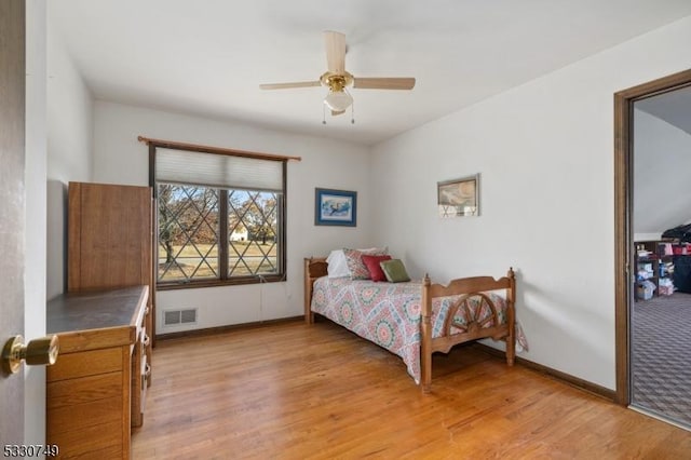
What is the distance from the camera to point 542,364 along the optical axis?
2723 mm

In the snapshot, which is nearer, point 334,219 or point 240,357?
point 240,357

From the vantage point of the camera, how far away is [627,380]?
218 cm

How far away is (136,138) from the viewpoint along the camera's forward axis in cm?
344

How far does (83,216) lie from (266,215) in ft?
6.98

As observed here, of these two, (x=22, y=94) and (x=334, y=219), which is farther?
(x=334, y=219)

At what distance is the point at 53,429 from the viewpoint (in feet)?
3.94

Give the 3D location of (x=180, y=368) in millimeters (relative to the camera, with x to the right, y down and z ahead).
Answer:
(-1422, 1198, 2795)

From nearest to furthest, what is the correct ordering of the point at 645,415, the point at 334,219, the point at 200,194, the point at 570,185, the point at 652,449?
the point at 652,449, the point at 645,415, the point at 570,185, the point at 200,194, the point at 334,219

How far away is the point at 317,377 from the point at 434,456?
1.16 meters

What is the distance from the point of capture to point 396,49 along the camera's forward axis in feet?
7.72

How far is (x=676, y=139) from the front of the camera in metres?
3.73

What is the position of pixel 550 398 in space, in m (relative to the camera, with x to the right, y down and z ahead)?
(1.45, 1.20, 2.29)

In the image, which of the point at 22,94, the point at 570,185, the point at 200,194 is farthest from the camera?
the point at 200,194

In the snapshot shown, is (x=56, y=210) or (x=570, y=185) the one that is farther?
(x=570, y=185)

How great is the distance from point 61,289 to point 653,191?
6.69 meters

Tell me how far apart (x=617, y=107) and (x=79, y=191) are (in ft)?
12.3

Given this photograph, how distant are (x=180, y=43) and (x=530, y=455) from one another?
3.35 meters

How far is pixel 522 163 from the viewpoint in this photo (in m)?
2.89

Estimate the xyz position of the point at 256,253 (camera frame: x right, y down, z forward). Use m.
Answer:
(-1.14, 0.30, 4.14)

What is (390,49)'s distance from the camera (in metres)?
2.36

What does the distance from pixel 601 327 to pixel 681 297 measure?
4.82m

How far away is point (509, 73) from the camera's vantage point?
2.71m
